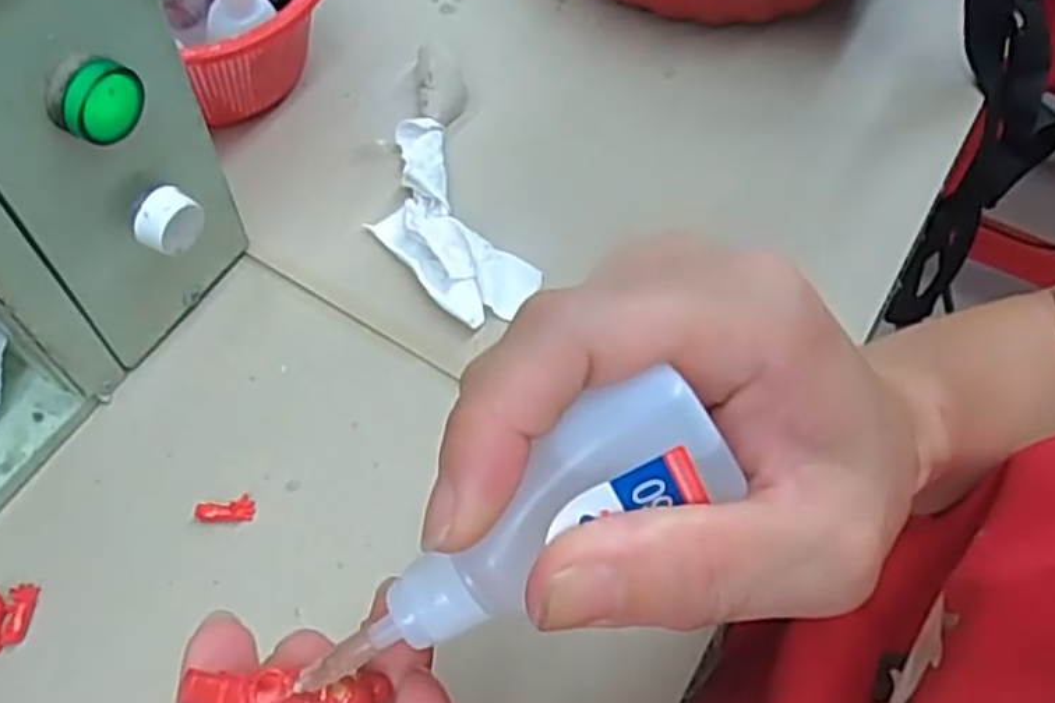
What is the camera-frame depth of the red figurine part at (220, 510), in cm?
36.7
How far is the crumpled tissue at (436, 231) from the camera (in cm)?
43.9
